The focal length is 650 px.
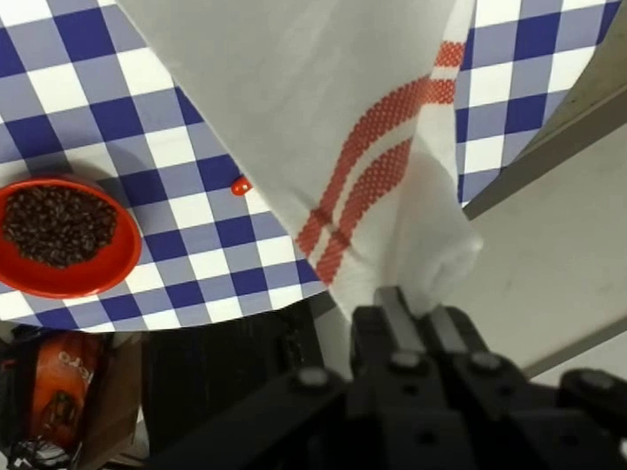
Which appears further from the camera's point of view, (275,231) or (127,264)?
(275,231)

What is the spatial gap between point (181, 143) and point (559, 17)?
377 millimetres

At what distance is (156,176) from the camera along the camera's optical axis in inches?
26.27

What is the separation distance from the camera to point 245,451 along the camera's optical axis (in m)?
0.098

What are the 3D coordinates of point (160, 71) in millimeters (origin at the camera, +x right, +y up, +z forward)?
(-139, 149, 589)

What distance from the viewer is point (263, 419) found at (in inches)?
4.20

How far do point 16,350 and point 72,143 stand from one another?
1194 millimetres

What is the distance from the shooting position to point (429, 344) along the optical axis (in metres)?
0.145

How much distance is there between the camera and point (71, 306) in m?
0.770

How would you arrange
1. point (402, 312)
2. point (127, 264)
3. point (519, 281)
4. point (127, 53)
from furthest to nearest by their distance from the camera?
point (519, 281) > point (127, 264) > point (127, 53) > point (402, 312)

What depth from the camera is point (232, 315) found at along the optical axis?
832 mm

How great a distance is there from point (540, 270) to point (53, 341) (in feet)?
3.908

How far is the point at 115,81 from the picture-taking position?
0.589 meters

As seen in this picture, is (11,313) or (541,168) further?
(541,168)

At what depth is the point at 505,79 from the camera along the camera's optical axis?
0.658 metres

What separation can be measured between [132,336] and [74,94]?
1242mm

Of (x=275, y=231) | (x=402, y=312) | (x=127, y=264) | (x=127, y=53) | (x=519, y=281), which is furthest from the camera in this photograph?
(x=519, y=281)

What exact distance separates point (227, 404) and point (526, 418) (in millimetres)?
1338

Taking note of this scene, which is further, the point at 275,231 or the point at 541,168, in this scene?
the point at 541,168

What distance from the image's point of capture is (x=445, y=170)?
0.584 ft

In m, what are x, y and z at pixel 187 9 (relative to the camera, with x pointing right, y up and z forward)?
(-0.034, 0.061, 0.175)

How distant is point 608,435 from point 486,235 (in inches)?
60.80

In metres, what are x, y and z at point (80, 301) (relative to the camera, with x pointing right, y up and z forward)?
(-0.282, -0.081, 0.769)
